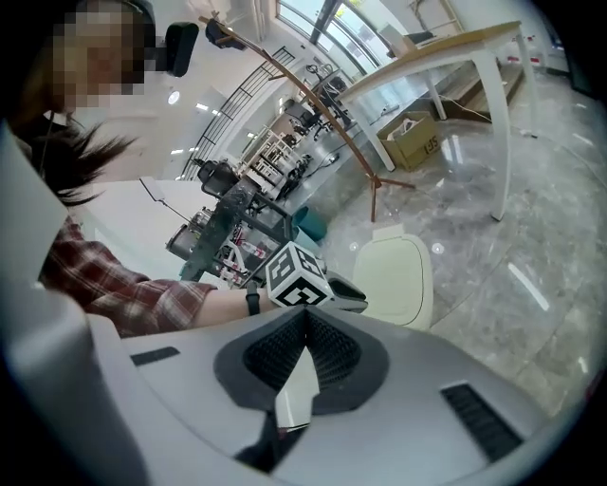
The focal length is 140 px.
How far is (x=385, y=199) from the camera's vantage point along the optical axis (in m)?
1.033

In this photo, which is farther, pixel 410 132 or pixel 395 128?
pixel 395 128

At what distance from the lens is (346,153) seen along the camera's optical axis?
1.254m

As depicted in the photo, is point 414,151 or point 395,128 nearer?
point 414,151

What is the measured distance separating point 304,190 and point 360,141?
760 millimetres

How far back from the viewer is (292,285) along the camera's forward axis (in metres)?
0.176

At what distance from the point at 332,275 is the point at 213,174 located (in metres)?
2.133

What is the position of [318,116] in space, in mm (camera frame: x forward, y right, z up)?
(2647, 282, 2722)

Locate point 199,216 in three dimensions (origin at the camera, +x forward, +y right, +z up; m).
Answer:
(1.254, -1.077, 0.208)

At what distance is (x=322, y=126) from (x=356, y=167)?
2.459m

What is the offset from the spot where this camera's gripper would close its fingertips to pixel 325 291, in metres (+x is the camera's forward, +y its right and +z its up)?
(0.078, 0.034, -0.020)

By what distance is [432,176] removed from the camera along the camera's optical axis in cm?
78.2

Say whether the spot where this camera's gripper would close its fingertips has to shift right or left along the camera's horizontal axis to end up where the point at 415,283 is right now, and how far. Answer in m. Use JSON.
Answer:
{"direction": "right", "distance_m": 0.268}

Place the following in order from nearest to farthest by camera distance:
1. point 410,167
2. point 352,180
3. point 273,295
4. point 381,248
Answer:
point 273,295, point 381,248, point 410,167, point 352,180

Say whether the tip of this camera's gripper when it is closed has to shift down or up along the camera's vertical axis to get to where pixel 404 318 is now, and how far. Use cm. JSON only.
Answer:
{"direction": "down", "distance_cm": 12.9}

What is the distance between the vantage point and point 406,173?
980 millimetres

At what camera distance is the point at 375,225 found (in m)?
0.994

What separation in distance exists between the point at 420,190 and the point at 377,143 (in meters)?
0.507

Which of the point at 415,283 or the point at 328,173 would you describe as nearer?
the point at 415,283

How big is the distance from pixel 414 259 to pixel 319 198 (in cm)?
112.6

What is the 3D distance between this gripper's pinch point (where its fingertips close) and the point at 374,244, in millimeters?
392

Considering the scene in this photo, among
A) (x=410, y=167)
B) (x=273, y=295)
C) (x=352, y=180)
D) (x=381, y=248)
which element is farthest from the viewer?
(x=352, y=180)

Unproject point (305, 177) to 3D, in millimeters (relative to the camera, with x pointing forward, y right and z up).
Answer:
(1785, 3, 788)

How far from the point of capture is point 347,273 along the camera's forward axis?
96.6 centimetres

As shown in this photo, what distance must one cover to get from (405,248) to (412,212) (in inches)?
25.82

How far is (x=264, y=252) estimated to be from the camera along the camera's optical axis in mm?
1204

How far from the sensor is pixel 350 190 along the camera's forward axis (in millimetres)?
1332
